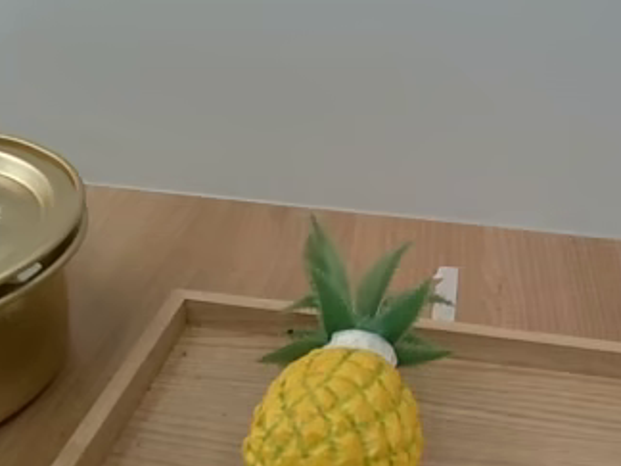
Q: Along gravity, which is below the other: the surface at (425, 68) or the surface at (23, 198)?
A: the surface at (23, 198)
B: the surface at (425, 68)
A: A
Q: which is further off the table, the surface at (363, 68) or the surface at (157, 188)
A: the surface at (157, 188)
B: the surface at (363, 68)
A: B
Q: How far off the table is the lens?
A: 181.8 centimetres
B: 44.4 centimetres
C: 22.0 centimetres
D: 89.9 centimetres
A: C
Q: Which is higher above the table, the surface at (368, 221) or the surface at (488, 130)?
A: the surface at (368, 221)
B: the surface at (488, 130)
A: B
